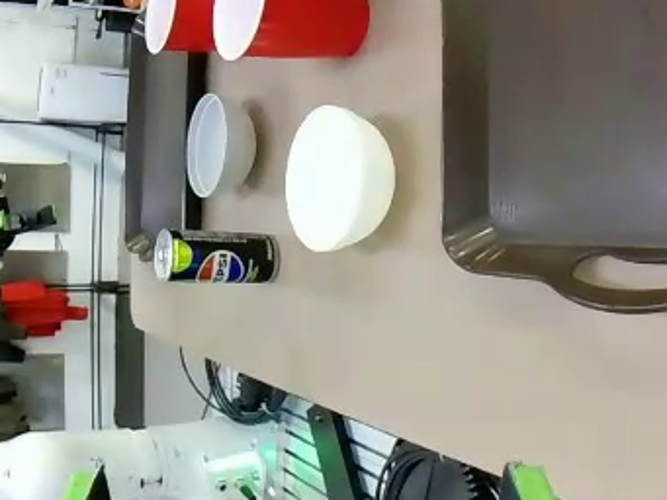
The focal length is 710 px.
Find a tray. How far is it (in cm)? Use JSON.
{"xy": [666, 77], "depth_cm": 32.4}
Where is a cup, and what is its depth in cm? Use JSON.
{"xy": [278, 8], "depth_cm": 51.2}
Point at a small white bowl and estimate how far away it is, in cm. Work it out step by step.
Position in the image: (222, 131)
Opposite edges: (221, 98), (221, 190)
Span in pixels = 190 - 98 = 92 px
Real span ≈ 9.7 cm
Depth = focal length * real span / span in pixels = 710 * 9.7 / 92 = 74.9 cm
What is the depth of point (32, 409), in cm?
416.0
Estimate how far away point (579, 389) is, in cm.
38.4
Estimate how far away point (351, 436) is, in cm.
85.7
